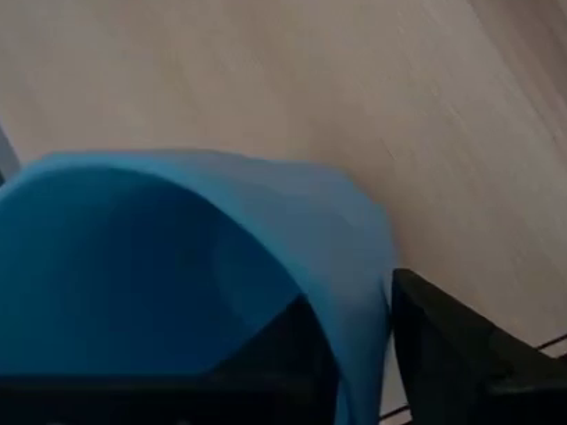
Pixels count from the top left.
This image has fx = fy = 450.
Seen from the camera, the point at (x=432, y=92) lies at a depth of 15.2 centimetres.
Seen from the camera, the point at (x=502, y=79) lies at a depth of 14.4 centimetres.
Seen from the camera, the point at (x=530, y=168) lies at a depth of 14.3 centimetres.
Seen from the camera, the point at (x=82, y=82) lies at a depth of 20.2 centimetres.
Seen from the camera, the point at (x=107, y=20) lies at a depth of 19.5 centimetres.
